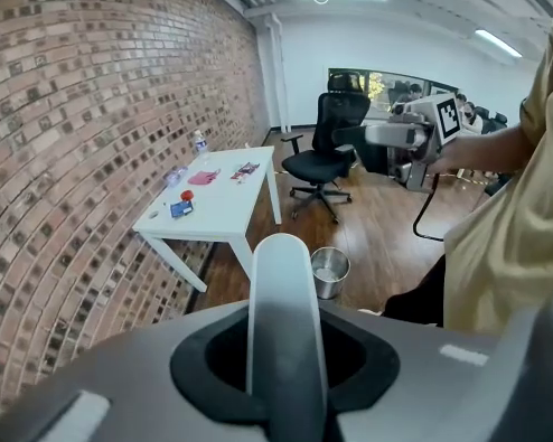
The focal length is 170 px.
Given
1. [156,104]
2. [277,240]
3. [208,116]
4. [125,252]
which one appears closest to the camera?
[277,240]

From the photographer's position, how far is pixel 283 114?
334.9cm

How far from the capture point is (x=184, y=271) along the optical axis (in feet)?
3.290

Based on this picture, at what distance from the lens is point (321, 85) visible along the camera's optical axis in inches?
116.14

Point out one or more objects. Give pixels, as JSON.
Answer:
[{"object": "chair", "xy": [331, 150]}]

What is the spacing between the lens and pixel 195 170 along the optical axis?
100.6 cm

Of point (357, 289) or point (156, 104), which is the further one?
point (357, 289)

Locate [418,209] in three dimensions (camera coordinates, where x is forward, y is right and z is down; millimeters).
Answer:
(1523, 1545, -115)

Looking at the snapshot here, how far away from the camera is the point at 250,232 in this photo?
161.1cm

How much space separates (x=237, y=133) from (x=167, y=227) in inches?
67.13

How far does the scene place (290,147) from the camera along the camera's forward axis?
9.759 ft

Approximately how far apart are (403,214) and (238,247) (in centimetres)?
169.7

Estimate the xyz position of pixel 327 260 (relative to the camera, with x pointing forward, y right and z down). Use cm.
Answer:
(110.7, 34.5, 26.7)

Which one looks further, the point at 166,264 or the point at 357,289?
the point at 357,289

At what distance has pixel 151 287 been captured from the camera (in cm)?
78.7

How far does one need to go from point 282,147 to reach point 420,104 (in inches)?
121.54

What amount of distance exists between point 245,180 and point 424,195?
84.58 inches

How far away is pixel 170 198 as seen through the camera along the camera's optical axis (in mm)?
814
